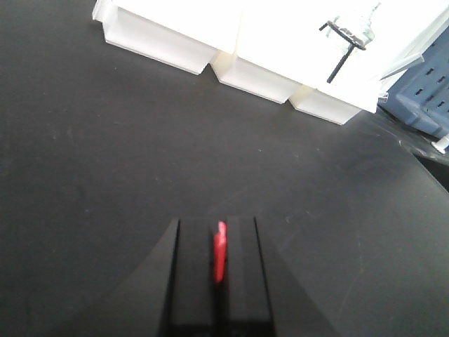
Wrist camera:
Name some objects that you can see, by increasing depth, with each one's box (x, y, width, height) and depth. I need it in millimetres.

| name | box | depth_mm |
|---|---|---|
| white plastic bin | [289, 86, 72, 39] | 551 |
| blue plastic crate | [380, 28, 69, 110] | 951 |

